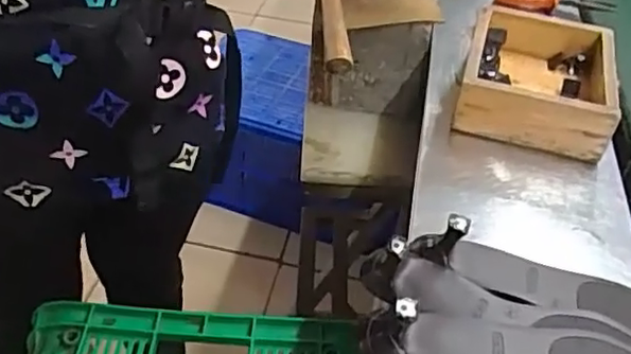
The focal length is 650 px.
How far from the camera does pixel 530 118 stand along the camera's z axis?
655 millimetres

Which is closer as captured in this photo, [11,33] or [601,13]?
[11,33]

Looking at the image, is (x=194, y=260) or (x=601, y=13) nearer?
(x=601, y=13)

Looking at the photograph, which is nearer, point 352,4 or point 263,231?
point 352,4

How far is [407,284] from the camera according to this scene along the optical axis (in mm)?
517

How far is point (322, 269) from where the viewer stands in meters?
1.603

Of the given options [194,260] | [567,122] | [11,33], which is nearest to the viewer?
[11,33]

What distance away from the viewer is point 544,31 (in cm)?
77.9

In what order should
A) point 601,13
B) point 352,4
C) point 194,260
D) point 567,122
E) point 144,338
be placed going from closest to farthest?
point 567,122
point 144,338
point 352,4
point 601,13
point 194,260

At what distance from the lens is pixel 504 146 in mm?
679

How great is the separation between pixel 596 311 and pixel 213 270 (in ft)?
4.170

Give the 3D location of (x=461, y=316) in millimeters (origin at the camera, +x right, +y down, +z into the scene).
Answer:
(110, 105, 494)

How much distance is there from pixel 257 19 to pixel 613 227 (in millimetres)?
2322

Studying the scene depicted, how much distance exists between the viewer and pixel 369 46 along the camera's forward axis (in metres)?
0.841

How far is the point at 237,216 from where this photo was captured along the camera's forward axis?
1.751 meters

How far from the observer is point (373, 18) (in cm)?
81.9

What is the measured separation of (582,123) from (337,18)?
0.297 meters

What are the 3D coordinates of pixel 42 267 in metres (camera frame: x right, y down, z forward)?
(-0.359, 0.119, 0.848)

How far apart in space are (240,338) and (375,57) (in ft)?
1.292

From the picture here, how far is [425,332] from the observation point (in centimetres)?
48.6

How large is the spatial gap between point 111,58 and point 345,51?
0.268 metres

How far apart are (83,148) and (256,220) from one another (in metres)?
1.171

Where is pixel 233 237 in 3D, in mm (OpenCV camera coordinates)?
(-215, 160, 1711)
